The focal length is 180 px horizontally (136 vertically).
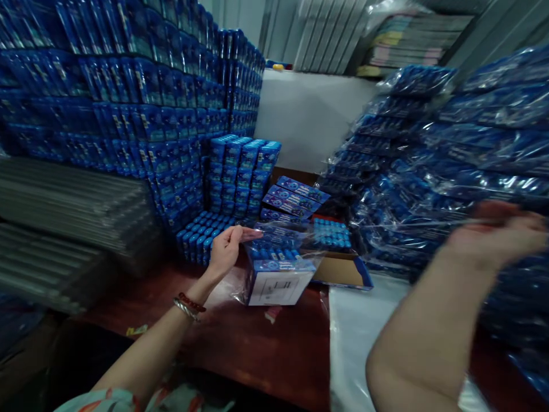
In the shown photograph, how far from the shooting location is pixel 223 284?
47.3cm

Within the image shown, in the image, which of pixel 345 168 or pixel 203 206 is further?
pixel 345 168

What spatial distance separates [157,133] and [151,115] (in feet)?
0.119

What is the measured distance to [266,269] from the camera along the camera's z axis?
361mm

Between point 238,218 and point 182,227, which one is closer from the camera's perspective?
point 182,227

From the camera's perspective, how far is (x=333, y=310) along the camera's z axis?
474 millimetres

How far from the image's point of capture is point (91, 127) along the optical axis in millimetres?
260

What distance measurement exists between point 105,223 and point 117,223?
0.026 metres

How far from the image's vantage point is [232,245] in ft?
1.036

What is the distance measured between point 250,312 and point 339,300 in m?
0.240

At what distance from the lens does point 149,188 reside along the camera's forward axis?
1.108 ft

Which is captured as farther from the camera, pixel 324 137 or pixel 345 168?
pixel 324 137

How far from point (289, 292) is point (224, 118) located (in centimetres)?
63.3

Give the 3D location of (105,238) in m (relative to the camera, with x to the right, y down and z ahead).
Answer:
(-0.314, 0.082, 0.283)

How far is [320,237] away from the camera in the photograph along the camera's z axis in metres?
0.645

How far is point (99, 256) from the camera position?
315 millimetres

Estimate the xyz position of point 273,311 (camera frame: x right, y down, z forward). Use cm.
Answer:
(-0.6, 34.1, 44.9)

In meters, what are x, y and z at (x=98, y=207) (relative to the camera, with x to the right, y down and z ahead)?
(-0.279, 0.004, 0.239)

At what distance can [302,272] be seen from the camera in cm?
38.6

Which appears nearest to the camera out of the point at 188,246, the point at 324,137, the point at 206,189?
the point at 188,246

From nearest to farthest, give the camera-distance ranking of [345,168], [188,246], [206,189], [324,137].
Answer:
1. [188,246]
2. [206,189]
3. [345,168]
4. [324,137]

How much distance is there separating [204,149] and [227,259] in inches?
14.88

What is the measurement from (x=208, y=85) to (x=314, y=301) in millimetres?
747
